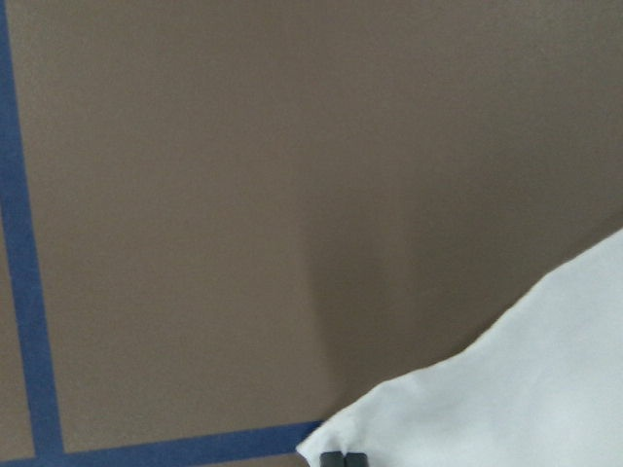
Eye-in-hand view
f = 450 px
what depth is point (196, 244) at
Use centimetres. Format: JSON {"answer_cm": 15.6}
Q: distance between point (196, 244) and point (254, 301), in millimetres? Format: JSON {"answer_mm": 28}
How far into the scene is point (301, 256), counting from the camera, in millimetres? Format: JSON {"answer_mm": 157}
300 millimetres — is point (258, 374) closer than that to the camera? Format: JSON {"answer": true}
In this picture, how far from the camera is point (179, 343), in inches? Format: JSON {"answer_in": 6.2}
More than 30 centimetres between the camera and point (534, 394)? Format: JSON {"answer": false}
